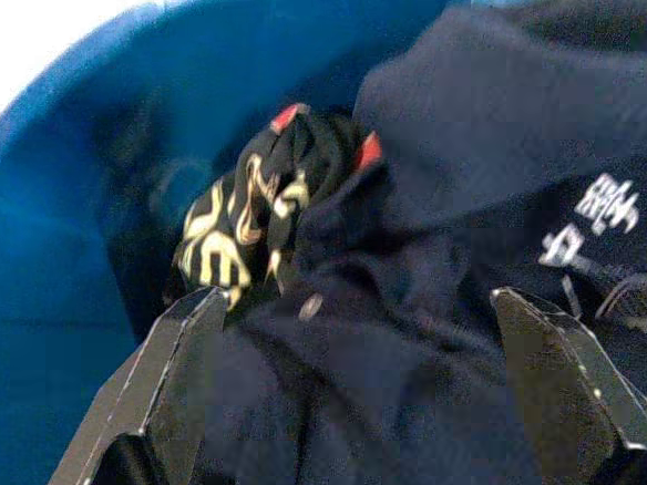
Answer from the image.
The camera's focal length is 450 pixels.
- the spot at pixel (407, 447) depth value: 11.8 cm
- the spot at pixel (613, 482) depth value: 6.7 cm
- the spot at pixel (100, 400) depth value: 6.9 cm
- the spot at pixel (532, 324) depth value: 9.2 cm
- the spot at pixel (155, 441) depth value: 7.0 cm
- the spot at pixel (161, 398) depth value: 7.2 cm
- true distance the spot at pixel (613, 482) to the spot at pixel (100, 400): 7.9 cm
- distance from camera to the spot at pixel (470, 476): 11.0 cm
